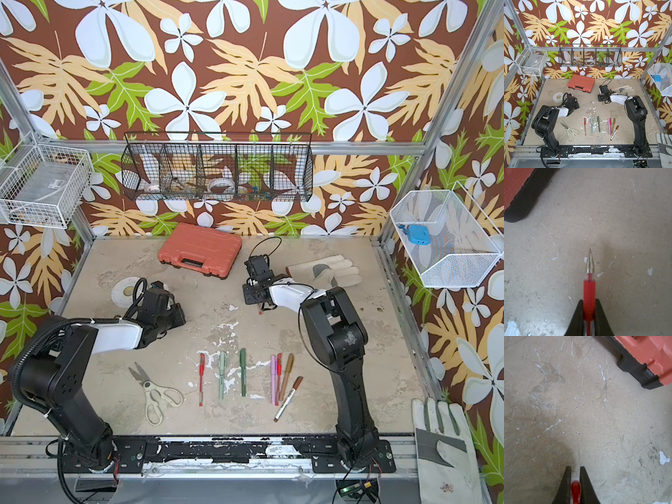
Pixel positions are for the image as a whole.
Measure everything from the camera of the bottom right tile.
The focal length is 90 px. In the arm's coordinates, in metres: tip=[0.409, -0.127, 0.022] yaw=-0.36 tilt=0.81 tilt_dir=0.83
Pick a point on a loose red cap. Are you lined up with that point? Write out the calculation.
Loose red cap: at (575, 487)
Where the gripper would land, going straight down: (571, 471)
Gap right in the image ≈ -0.005 m, after correcting for the viewing angle (in raw pixels, the point is right of the landing spot)
Gap up in the image ≈ -0.006 m
Image right, in the arm's axes = (cos(yaw), sin(yaw)) = (cos(-0.36), sin(-0.36)) = (0.936, -0.352)
Image up, in the arm's axes = (-sin(yaw), cos(yaw)) = (0.352, 0.936)
Move = gap right * image right + gap up * image up = -0.005 * (0.936, -0.352) + (-0.006) * (0.352, 0.936) = (-0.007, -0.004) m
Goal = tip + move = (0.409, -0.127) + (-0.007, -0.004) = (0.402, -0.131) m
Length of the move = sqrt((-0.007)^2 + (-0.004)^2) = 0.008 m
Lined up (within 0.02 m)? 0.008 < 0.02, so yes
